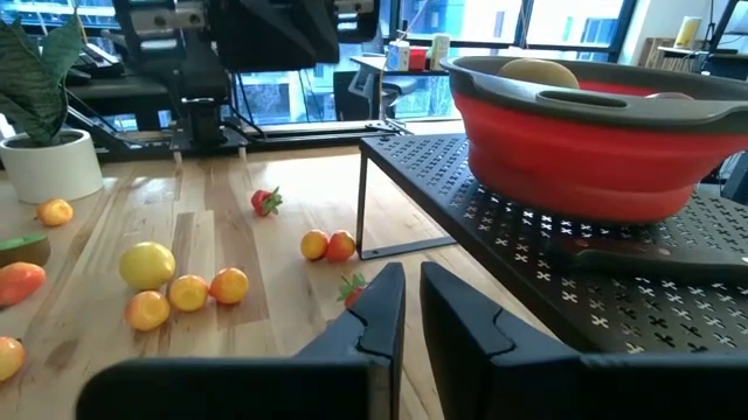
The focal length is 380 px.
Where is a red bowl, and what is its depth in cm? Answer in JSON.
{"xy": [598, 155], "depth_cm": 18.1}
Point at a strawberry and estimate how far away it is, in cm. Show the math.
Location: (265, 200)
Edges: (252, 205), (281, 199)
Span in pixels = √((281 − 252)² + (205 − 199)²) = 30 px
Real span ≈ 3.8 cm
Depth = focal length × real span / span in pixels = 380 × 3.8 / 30 = 48.1 cm
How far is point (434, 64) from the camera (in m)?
2.437
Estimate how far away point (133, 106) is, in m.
0.900
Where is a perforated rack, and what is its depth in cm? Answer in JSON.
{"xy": [622, 314], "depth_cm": 15.5}
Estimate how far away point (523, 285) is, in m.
0.174
